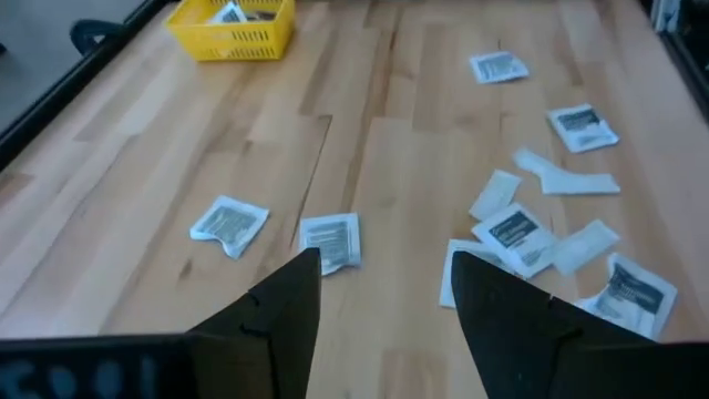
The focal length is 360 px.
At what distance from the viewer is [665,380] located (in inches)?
1.63

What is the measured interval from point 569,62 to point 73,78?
624 mm

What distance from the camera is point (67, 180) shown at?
14.88 inches

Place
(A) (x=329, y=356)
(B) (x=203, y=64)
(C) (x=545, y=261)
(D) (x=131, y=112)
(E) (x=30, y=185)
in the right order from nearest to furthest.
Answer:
(A) (x=329, y=356) < (C) (x=545, y=261) < (E) (x=30, y=185) < (D) (x=131, y=112) < (B) (x=203, y=64)

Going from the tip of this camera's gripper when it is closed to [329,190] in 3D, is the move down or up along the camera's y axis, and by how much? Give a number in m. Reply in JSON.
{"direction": "up", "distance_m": 0.031}

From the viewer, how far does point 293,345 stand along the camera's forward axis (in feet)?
0.246

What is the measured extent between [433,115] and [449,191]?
101 millimetres

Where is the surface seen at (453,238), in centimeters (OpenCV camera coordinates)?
(7.7, 2.9, 28.9)

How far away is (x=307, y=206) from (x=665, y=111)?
35.8cm

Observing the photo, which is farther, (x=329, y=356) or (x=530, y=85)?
(x=530, y=85)

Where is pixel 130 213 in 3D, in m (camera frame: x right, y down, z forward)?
(-0.218, 0.010, 0.342)

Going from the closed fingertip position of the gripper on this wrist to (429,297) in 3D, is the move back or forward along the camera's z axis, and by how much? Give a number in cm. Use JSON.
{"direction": "forward", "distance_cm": 15.4}

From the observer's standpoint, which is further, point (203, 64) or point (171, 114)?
point (203, 64)

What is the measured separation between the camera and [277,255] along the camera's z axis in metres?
0.298

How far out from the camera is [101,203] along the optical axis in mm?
353

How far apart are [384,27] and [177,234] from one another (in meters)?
0.378

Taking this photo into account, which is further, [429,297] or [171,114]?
[171,114]

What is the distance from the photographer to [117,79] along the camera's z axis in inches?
19.16

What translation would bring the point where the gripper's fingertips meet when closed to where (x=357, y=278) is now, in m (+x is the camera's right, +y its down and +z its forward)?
(-0.010, 0.040, 0.169)

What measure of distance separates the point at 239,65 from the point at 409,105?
0.241 metres

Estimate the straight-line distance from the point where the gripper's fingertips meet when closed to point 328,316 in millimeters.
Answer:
169

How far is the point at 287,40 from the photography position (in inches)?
19.36

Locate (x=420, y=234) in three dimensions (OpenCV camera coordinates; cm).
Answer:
(5.1, 2.6, 29.5)

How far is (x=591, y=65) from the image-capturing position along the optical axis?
399 mm

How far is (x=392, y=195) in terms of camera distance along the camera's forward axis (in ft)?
1.056

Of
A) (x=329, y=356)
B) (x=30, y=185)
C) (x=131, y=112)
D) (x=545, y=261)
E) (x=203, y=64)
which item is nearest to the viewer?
(x=329, y=356)

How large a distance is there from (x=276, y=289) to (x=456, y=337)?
0.661 ft
